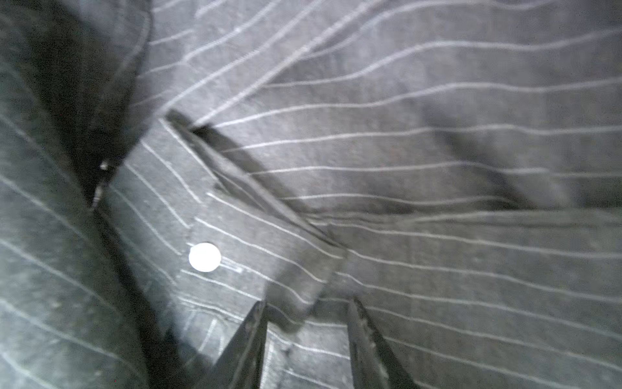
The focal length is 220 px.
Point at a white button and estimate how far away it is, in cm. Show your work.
Pixel: (204, 257)
Edges: (204, 242), (204, 271)
Size in the image = 271 − 242 = 29 px
True size ≈ 1.3 cm
Distance from the camera = focal length × true size / size in the image = 220 × 1.3 / 29 = 9.9 cm
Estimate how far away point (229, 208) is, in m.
0.100
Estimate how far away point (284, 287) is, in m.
0.098
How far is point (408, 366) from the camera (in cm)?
9.5
